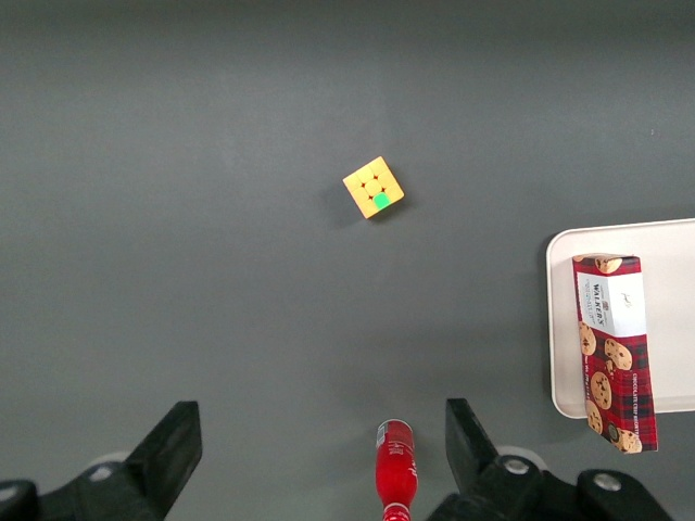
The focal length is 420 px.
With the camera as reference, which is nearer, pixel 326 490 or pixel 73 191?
pixel 73 191

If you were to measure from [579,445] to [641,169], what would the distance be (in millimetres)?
394

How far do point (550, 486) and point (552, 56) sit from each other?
582 mm

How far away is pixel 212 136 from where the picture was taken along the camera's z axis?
56.7cm

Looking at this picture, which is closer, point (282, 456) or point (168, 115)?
point (168, 115)

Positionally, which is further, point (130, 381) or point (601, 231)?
point (130, 381)

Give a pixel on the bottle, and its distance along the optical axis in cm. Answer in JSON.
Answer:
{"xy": [394, 470], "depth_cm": 49.4}

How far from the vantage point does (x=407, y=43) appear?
0.542m

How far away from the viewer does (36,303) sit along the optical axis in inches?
23.94

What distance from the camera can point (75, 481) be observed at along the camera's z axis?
0.102 m

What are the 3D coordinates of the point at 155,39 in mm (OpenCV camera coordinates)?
(-258, -300, 553)

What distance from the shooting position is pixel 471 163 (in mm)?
559

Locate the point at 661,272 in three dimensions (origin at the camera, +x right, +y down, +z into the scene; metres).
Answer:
(0.421, 0.009, 0.567)

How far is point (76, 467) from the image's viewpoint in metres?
0.640

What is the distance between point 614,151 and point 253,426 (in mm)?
628

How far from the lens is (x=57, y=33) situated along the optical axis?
21.90 inches

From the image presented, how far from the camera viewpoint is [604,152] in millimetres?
550

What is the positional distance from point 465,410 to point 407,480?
40.3 cm
